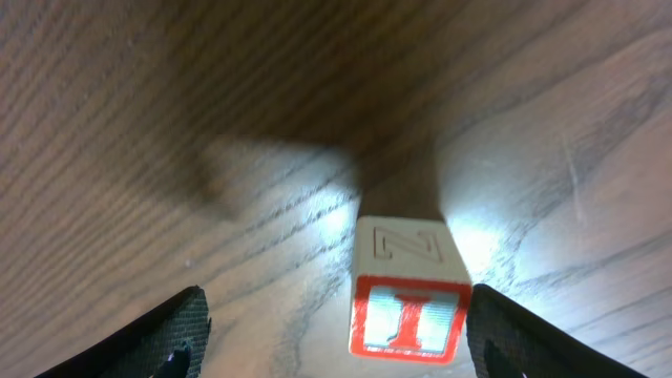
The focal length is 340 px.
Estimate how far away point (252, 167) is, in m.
0.110
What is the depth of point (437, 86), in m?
0.095
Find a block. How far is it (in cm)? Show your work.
Pixel: (412, 281)
Edges: (353, 286), (470, 294)
Apparent size = √((470 − 353)² + (294 − 286)²) = 117 px
Real size ≈ 2.9 cm
Depth = focal length × real size / apparent size = 340 × 2.9 / 117 = 8.4 cm
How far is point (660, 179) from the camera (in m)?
0.099
